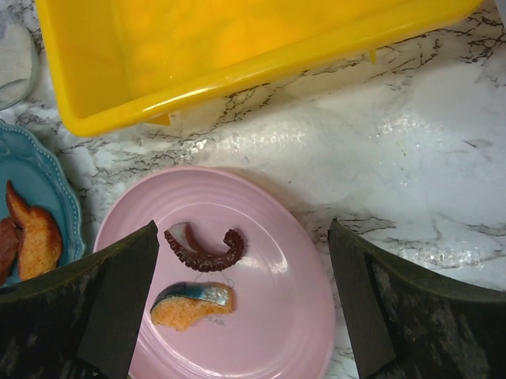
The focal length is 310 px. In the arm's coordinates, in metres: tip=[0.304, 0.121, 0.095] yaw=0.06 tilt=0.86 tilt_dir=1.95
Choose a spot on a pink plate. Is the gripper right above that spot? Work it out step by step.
Pink plate: at (277, 335)
Where the gripper would land: (279, 214)
Error right in the picture ≈ -0.008 m
Error up in the picture ≈ -0.097 m
Picture right, in the arm's axes = (cos(yaw), sin(yaw)) = (cos(0.06), sin(0.06)) = (0.998, 0.060)
Picture up, in the arm's axes = (-sin(yaw), cos(yaw)) = (-0.060, 0.998)
Move = error right × picture right + error up × picture up = -0.008 × (0.998, 0.060) + (-0.097) × (-0.060, 0.998) = (-0.002, -0.097) m
Target = tip + move = (0.304, 0.121) + (-0.002, -0.097) = (0.302, 0.024) m
Distance to move = √((-0.002)² + (-0.097)²) = 0.097 m
Lined up (within 0.02 m)? 0.097 ≥ 0.02, so no
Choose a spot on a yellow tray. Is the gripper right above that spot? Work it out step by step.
Yellow tray: at (132, 61)
Where the gripper would land: (279, 214)
Error right in the picture ≈ -0.126 m
Error up in the picture ≈ 0.121 m
Picture right, in the arm's axes = (cos(yaw), sin(yaw)) = (cos(0.06), sin(0.06)) = (0.998, 0.060)
Picture up, in the arm's axes = (-sin(yaw), cos(yaw)) = (-0.060, 0.998)
Move = error right × picture right + error up × picture up = -0.126 × (0.998, 0.060) + 0.121 × (-0.060, 0.998) = (-0.133, 0.113) m
Target = tip + move = (0.304, 0.121) + (-0.133, 0.113) = (0.171, 0.234) m
Distance to move = √((-0.133)² + 0.113²) = 0.175 m
Lined up (within 0.02 m)? 0.175 ≥ 0.02, so no
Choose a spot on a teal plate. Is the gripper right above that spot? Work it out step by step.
Teal plate: at (34, 171)
Where the gripper would land: (279, 214)
Error right in the picture ≈ -0.245 m
Error up in the picture ≈ 0.032 m
Picture right, in the arm's axes = (cos(yaw), sin(yaw)) = (cos(0.06), sin(0.06)) = (0.998, 0.060)
Picture up, in the arm's axes = (-sin(yaw), cos(yaw)) = (-0.060, 0.998)
Move = error right × picture right + error up × picture up = -0.245 × (0.998, 0.060) + 0.032 × (-0.060, 0.998) = (-0.246, 0.017) m
Target = tip + move = (0.304, 0.121) + (-0.246, 0.017) = (0.058, 0.138) m
Distance to move = √((-0.246)² + 0.017²) = 0.247 m
Lined up (within 0.02 m)? 0.247 ≥ 0.02, so no
